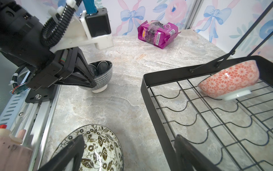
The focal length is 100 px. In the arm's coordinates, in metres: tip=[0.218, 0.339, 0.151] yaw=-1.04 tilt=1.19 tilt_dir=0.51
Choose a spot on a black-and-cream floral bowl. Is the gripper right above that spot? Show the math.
Black-and-cream floral bowl: at (97, 147)
Spot straight below the gripper: (127, 159)
Gap right in the image ~ -0.066 m
Gap up in the image ~ 0.019 m
Image right, in the arm's axes = (cos(yaw), sin(yaw)) = (cos(-1.04), sin(-1.04)) = (0.506, -0.862)
Image up, in the arm's axes = (-sin(yaw), cos(yaw)) = (0.862, 0.506)
Move = gap right * image right + gap up * image up = -0.066 * (0.506, -0.862) + 0.019 * (0.862, 0.506) = (-0.017, 0.067) m
Goal = tip + move = (0.218, 0.339) + (-0.017, 0.067) = (0.201, 0.406) m
Distance to move = sqrt((-0.017)**2 + 0.067**2) = 0.069 m
Lined up (within 0.02 m)? 0.069 >= 0.02, so no
